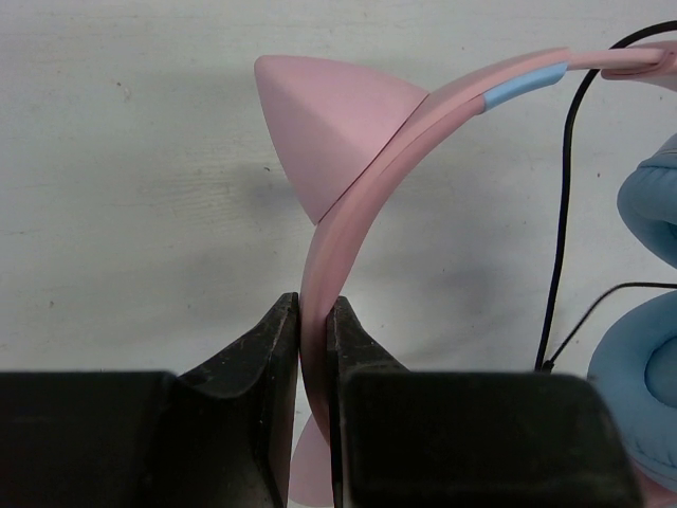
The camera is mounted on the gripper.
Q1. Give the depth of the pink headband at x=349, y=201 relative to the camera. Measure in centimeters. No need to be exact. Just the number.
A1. 11

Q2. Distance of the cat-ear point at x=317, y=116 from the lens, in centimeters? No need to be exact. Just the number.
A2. 11

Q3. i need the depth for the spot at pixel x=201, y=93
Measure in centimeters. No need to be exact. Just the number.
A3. 23

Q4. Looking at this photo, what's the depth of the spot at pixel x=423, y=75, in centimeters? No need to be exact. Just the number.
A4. 26

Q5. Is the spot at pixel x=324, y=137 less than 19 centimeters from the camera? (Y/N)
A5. Y

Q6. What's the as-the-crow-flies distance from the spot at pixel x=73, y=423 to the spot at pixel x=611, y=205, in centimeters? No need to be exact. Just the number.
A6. 36

